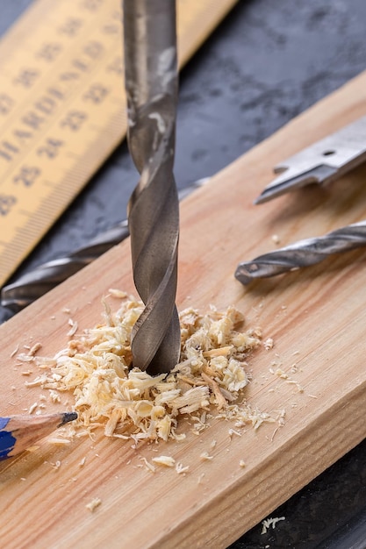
How far into the scene is the spot at pixel (156, 361), counting from the camera? -> About 277 mm from the camera.
Distance from camera to the sawdust pile: does it exceed 100 mm? Answer yes or no. -> yes
Distance of the spot at pixel (246, 227) from the lens? -> 322 mm.
depth of the spot at pixel (64, 402) -> Somewhere near 279 mm.
How far is the spot at pixel (357, 274) from where the picture was taken? -> Close to 306 mm.
Give me the direct distance from the spot at pixel (246, 227) to the sawdust pile at (158, 394). -> Approximately 61 mm.
What's the as-the-crow-flies distance from the spot at pixel (64, 402) to the spot at pixel (357, 274)? -> Roughly 73 mm in a straight line.
